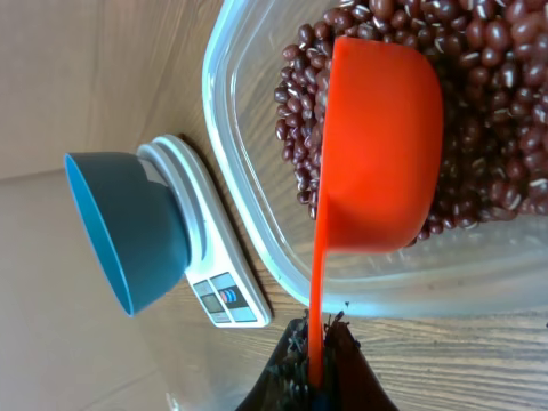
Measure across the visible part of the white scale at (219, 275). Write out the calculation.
Physical span ≈ 21.2 cm
Edge pixels: (158, 137), (243, 327)
Span in the image = √((243 - 158)² + (327 - 137)²) = 208 px
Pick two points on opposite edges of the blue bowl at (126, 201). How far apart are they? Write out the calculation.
Physical span ≈ 13.8 cm
Edge pixels: (104, 153), (163, 293)
Span in the image = √((163 - 104)² + (293 - 153)²) = 152 px
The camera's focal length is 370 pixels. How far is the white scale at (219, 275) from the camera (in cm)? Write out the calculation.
Distance from the camera = focal length · physical span / span in the image = 370 · 21.2 / 208 = 37.7 cm
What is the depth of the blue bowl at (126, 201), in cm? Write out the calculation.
Distance from the camera = focal length · physical span / span in the image = 370 · 13.8 / 152 = 33.6 cm
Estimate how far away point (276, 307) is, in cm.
34.6
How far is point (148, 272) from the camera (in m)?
0.322
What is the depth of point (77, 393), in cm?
93.7
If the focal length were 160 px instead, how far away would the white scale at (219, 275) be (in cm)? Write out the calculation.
Distance from the camera = focal length · physical span / span in the image = 160 · 21.2 / 208 = 16.3 cm
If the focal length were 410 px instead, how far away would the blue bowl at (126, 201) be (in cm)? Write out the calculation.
Distance from the camera = focal length · physical span / span in the image = 410 · 13.8 / 152 = 37.2 cm
